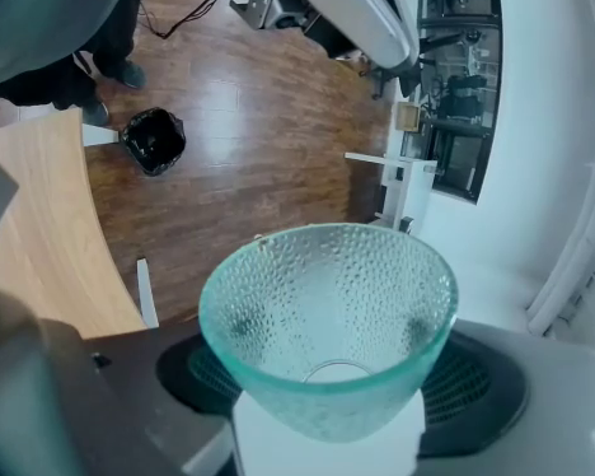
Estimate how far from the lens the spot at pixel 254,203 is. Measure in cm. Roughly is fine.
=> 145 cm.
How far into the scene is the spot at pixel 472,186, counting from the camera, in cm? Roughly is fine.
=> 182 cm.
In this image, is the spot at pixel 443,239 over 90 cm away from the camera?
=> Yes.
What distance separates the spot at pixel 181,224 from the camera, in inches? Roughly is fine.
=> 46 in.
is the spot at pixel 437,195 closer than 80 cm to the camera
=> No.
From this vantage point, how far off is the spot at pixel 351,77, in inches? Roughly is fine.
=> 57 in.
